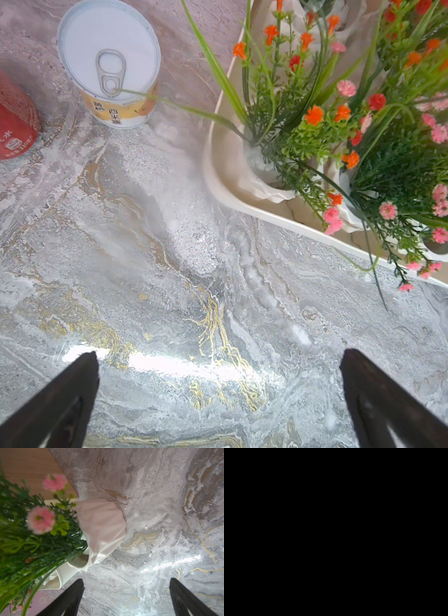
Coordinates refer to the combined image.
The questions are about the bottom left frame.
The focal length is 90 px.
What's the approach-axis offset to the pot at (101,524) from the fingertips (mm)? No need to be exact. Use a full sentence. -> Measured along the approach axis, the fingertips are short of the pot at (101,524) by 46 mm.
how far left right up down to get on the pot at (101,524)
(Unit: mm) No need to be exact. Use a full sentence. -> The end effector points straight at the pot at (101,524) after shifting 30 mm to the left and 42 mm up.
